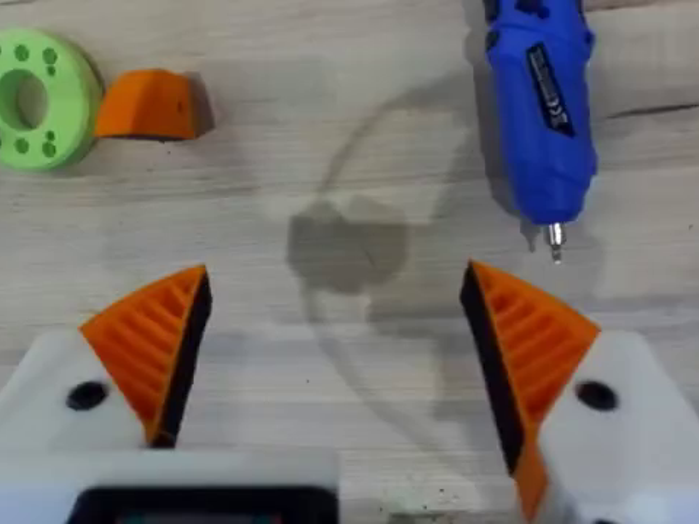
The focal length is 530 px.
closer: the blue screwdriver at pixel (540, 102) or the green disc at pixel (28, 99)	the blue screwdriver
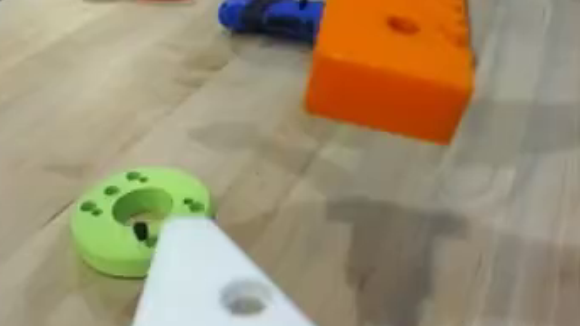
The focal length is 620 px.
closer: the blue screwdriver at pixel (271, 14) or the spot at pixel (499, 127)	the spot at pixel (499, 127)
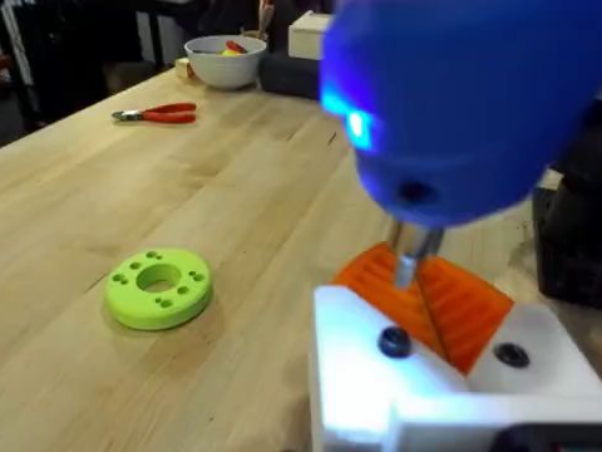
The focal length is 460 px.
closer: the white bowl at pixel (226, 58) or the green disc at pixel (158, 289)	the green disc
